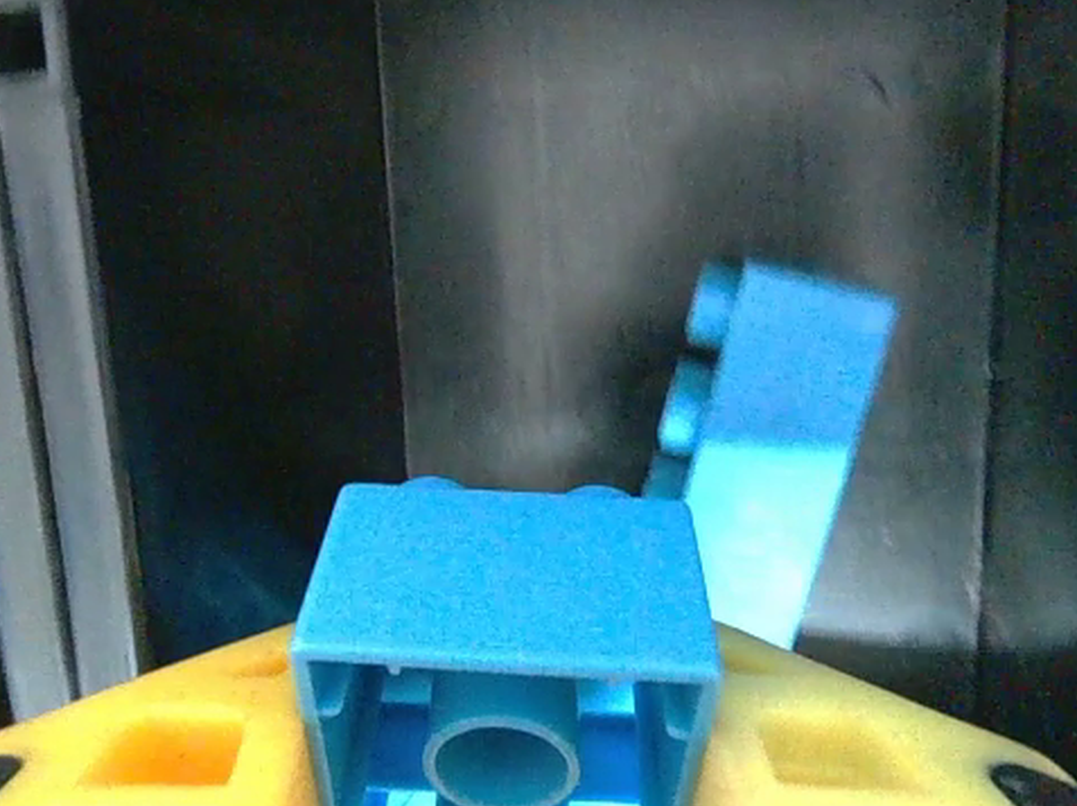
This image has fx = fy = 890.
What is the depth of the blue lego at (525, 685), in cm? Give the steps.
Real size ≈ 3.3 cm
Edge pixels: (296, 685), (719, 685)
Size in the image = 719 − 296 = 423 px
Depth = focal length × real size / size in the image = 890 × 3.3 / 423 = 6.9 cm
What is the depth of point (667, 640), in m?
0.069
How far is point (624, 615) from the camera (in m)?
0.071
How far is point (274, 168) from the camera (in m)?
0.120
